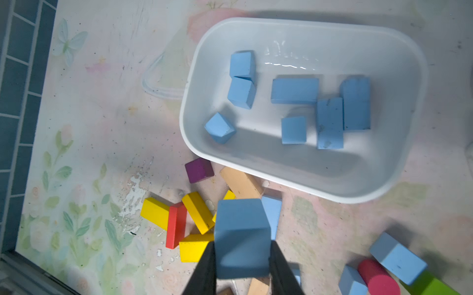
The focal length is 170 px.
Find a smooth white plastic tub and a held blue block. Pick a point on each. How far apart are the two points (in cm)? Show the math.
Smooth white plastic tub: at (186, 107), depth ≈ 22.0 cm
Held blue block: at (242, 237), depth ≈ 7.8 cm
Difference in the image plane ≈ 11.7 cm
Depth difference = 22.0 − 7.8 = 14.2 cm
Straight-line distance = √(difference in the image plane² + depth difference²) = √(11.7² + 14.2²) = 18.4 cm
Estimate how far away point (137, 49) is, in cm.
32.7
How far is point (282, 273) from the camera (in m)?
0.07
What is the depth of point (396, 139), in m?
0.17
